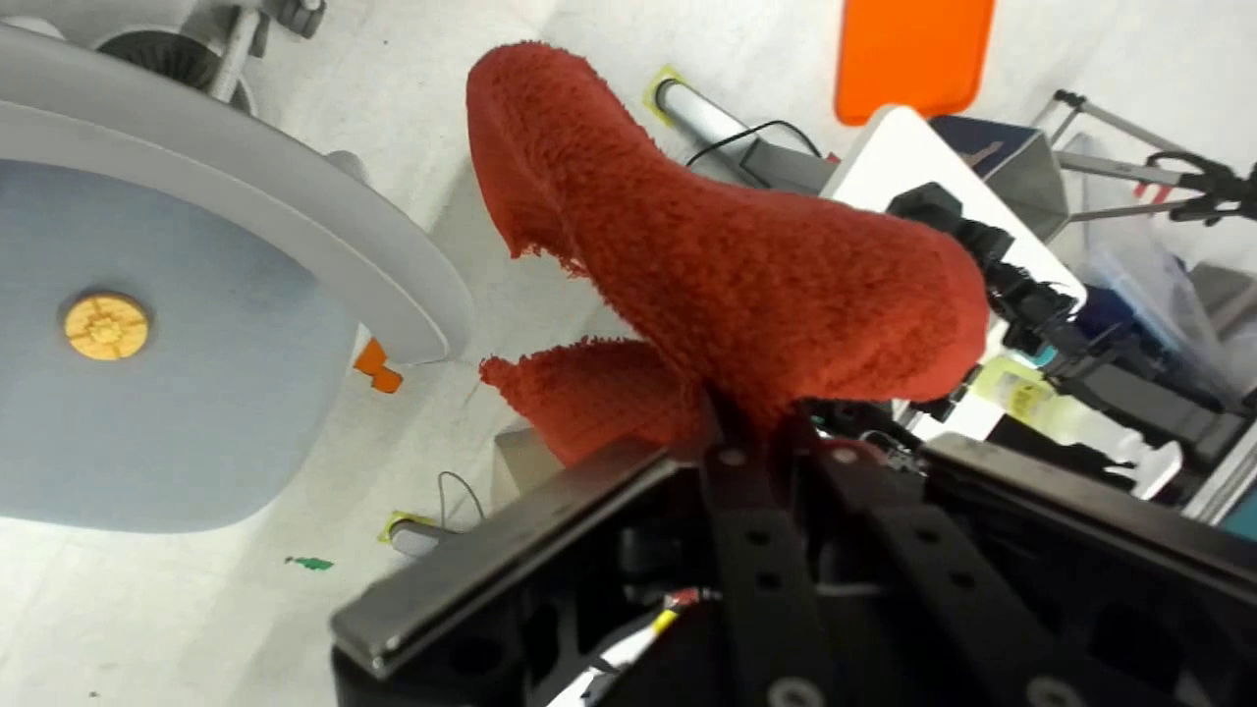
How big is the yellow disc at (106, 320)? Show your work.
Actual size ≈ 7.6 cm
Endpoints: (104, 360), (108, 290)
Apparent size = √((108 − 104)² + (360 − 290)²) = 70 px
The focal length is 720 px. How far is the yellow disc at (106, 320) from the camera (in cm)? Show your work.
Distance = focal length × actual size ÷ apparent size = 720 × 7.6 ÷ 70 = 78.2 cm
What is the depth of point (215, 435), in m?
0.860
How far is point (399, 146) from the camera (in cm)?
122.0
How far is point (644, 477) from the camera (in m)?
0.118
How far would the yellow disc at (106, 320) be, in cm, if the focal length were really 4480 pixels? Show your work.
Distance = focal length × actual size ÷ apparent size = 4480 × 7.6 ÷ 70 = 486.4 cm
